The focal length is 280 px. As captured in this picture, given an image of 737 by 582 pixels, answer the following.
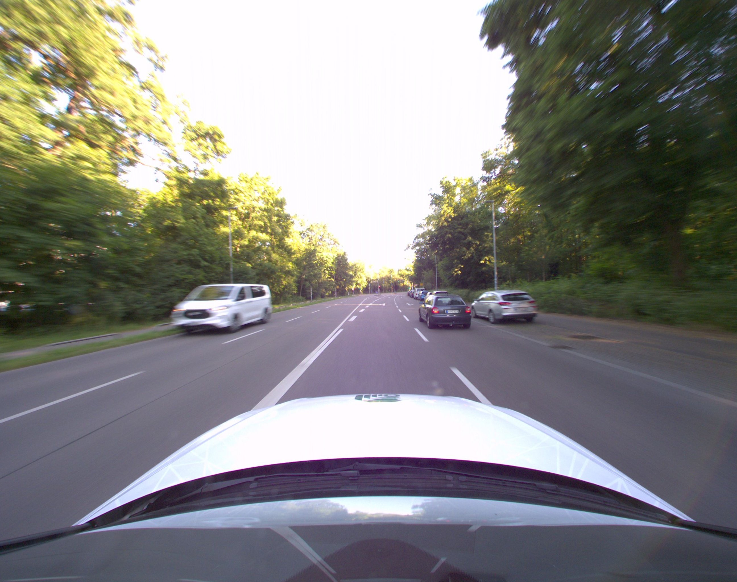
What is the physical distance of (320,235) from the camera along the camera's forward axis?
73464 millimetres

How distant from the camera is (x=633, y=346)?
6.79 metres

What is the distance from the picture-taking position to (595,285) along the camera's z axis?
536 inches

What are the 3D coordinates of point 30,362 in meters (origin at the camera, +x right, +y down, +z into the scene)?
(-7.75, 1.63, 6.22)

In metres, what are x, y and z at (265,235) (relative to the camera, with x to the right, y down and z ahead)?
(-10.45, -5.09, 26.55)

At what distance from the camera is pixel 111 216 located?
11.4 meters

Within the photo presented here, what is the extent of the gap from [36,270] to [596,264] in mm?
25498

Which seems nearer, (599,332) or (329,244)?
(599,332)

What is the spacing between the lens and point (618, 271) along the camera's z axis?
47.6 feet

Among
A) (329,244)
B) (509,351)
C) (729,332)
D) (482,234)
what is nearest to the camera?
(509,351)

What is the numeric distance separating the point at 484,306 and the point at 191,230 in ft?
59.6

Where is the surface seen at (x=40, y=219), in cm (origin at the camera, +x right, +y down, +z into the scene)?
(-1205, -249, 998)

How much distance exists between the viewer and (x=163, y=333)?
1030cm

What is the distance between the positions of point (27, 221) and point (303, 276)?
3765 centimetres

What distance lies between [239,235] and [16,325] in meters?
14.8

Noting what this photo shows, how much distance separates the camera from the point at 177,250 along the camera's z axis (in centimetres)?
1677

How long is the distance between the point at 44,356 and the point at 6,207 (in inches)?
306

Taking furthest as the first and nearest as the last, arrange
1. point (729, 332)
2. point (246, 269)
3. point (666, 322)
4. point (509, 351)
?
point (246, 269), point (666, 322), point (729, 332), point (509, 351)

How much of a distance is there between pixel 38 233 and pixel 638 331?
67.0 ft

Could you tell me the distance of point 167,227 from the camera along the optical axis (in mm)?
17500

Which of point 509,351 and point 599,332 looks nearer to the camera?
point 509,351

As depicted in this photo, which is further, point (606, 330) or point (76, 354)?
point (606, 330)

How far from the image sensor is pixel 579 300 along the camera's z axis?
1353 cm
